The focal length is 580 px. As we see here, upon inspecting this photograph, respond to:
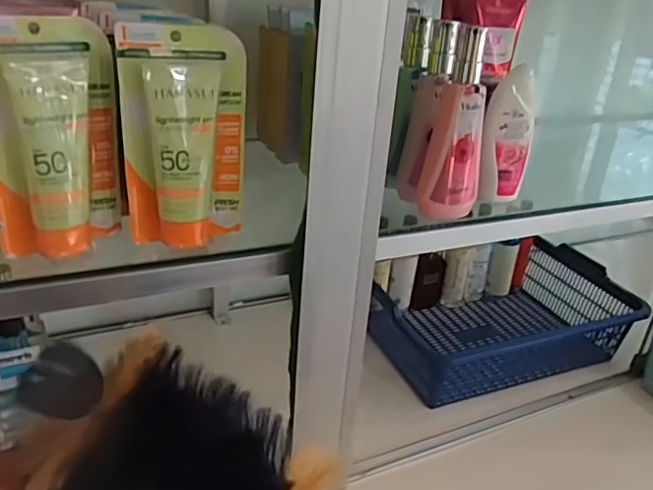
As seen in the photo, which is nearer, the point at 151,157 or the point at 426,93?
the point at 151,157

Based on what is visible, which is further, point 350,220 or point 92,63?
point 350,220

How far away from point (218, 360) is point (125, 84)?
19.31 inches

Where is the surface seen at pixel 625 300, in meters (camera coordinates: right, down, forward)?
(0.397, 0.073, 0.740)

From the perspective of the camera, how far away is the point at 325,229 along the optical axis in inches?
16.21

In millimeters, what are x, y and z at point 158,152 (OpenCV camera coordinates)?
(-108, -60, 378)

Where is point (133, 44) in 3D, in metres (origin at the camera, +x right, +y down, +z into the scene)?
(-0.116, -0.120, 0.355)

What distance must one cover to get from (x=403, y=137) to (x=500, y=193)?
0.114 m

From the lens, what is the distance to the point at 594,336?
2.516 feet

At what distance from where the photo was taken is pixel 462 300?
33.52 inches

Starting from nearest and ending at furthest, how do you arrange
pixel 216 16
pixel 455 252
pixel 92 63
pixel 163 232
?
pixel 92 63 < pixel 163 232 < pixel 216 16 < pixel 455 252

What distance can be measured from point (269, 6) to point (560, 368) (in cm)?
56.3

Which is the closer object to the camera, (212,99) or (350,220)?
(212,99)

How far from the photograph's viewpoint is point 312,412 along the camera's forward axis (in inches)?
18.29

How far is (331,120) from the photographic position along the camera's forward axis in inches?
14.82

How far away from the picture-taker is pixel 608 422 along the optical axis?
677 mm

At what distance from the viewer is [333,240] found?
41.8cm

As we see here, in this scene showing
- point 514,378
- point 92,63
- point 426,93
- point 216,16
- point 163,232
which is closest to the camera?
point 92,63

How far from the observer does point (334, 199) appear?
0.405m

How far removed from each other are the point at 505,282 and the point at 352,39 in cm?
59.1

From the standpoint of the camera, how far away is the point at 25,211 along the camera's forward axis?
0.373m

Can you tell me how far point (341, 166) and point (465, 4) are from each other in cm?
34.4

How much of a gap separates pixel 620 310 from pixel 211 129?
0.609 metres
